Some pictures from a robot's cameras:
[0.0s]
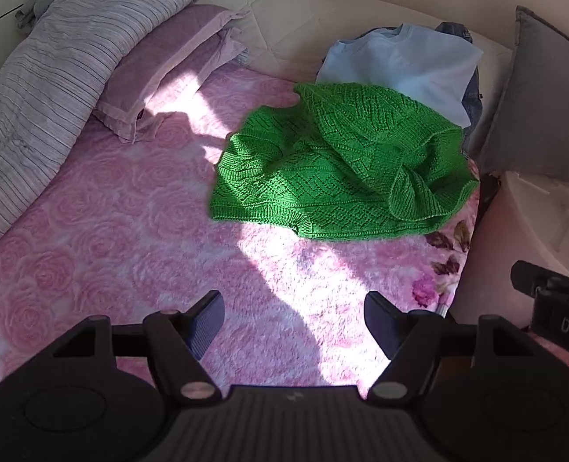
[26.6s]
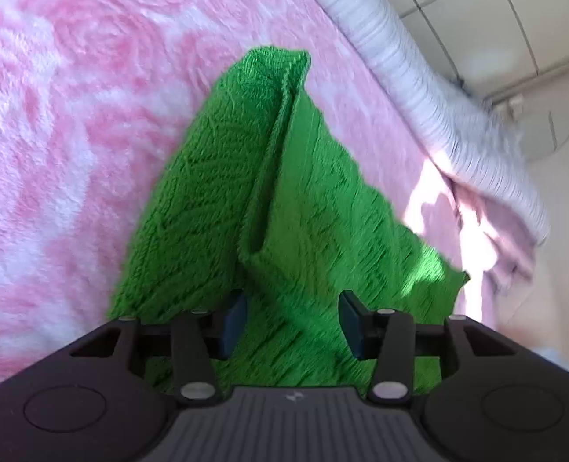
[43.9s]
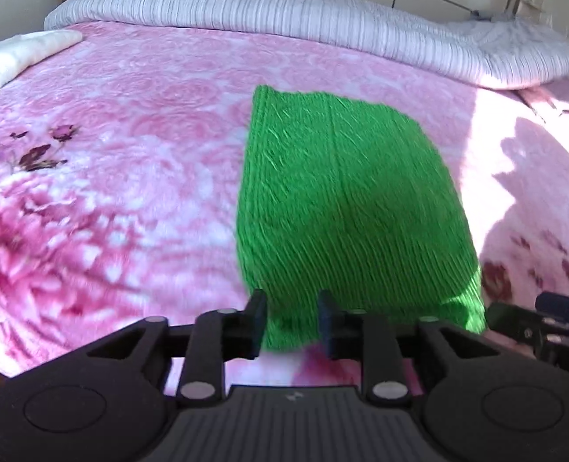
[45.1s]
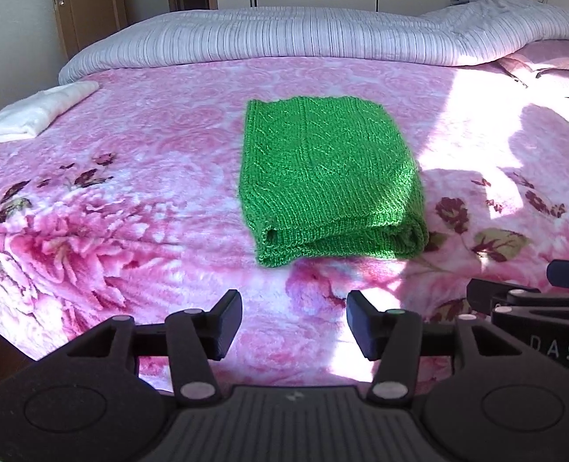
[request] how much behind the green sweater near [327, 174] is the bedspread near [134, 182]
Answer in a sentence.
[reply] The front-to-back separation from the green sweater near [327, 174] back to the bedspread near [134, 182] is 0.07 metres.
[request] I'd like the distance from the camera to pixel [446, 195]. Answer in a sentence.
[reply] Measured from the camera, pixel [446, 195] is 0.36 metres away.
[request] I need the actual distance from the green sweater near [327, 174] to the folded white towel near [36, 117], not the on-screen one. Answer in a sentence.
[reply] Between the green sweater near [327, 174] and the folded white towel near [36, 117], the distance is 0.65 metres.
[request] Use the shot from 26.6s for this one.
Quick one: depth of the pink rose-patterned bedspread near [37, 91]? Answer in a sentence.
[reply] Along the camera's viewing axis, the pink rose-patterned bedspread near [37, 91] is 0.11 metres out.
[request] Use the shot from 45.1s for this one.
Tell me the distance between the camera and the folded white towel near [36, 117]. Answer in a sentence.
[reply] The camera sees the folded white towel near [36, 117] at a depth of 0.53 metres.
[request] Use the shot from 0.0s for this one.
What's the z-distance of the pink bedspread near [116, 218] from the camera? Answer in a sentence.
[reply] From the lens, the pink bedspread near [116, 218] is about 0.57 metres away.
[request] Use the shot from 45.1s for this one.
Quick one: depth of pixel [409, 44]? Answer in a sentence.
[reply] The camera is separated from pixel [409, 44] by 0.78 metres.
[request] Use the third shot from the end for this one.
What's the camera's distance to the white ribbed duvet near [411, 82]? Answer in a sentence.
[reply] The camera's distance to the white ribbed duvet near [411, 82] comes out to 0.65 metres.
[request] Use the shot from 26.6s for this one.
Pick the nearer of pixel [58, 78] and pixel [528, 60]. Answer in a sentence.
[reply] Between pixel [58, 78] and pixel [528, 60], the one that comes first in depth is pixel [58, 78].
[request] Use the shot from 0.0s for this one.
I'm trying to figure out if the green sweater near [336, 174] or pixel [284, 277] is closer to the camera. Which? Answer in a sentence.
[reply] When the green sweater near [336, 174] and pixel [284, 277] are compared by distance to the camera, the closer is pixel [284, 277].
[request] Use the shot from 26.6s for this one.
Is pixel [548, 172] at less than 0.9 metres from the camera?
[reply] no
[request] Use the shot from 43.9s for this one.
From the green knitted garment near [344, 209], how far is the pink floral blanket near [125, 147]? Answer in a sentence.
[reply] The straight-line distance between the green knitted garment near [344, 209] and the pink floral blanket near [125, 147] is 0.23 metres.
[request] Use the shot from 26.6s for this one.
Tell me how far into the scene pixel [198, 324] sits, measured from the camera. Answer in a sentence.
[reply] From where the picture was taken, pixel [198, 324] is about 0.09 metres away.
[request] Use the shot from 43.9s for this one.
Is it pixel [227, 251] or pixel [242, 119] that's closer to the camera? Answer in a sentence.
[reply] Of pixel [242, 119] and pixel [227, 251], the one nearer the lens is pixel [227, 251].
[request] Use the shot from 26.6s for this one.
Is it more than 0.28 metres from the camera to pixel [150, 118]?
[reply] no
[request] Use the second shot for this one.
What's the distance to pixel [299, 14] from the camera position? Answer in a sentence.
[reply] The estimated depth of pixel [299, 14] from the camera is 0.46 metres.
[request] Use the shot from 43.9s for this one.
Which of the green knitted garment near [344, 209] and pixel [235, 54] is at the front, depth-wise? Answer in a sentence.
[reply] From the camera's viewpoint, the closer of the green knitted garment near [344, 209] and pixel [235, 54] is the green knitted garment near [344, 209].
